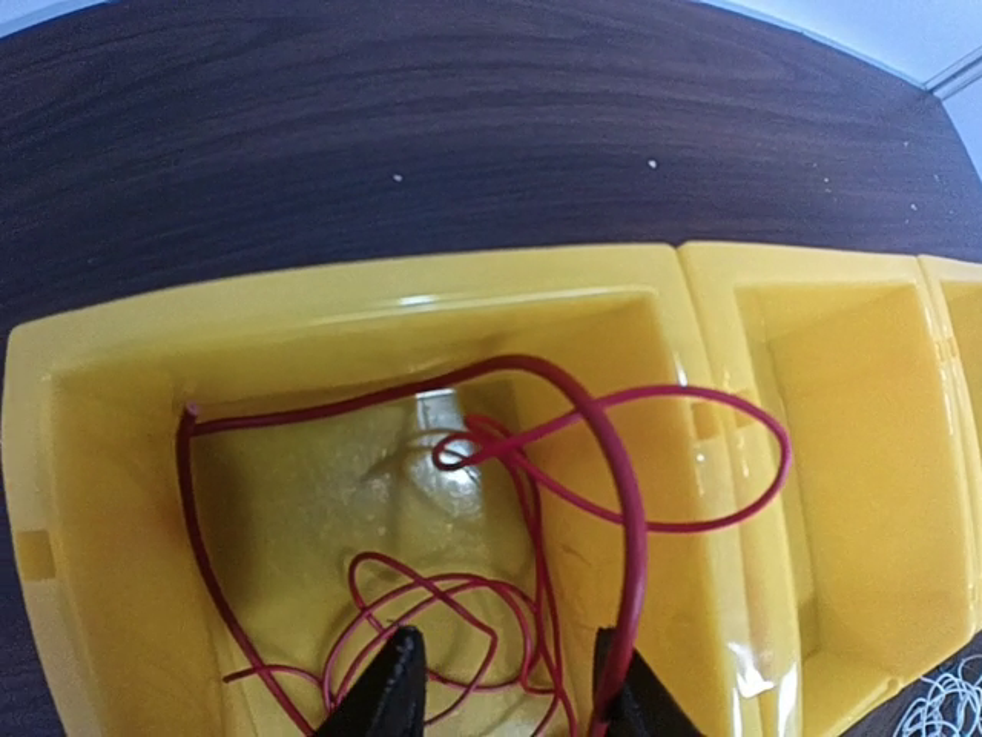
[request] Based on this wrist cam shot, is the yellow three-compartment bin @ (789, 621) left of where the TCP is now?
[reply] nope
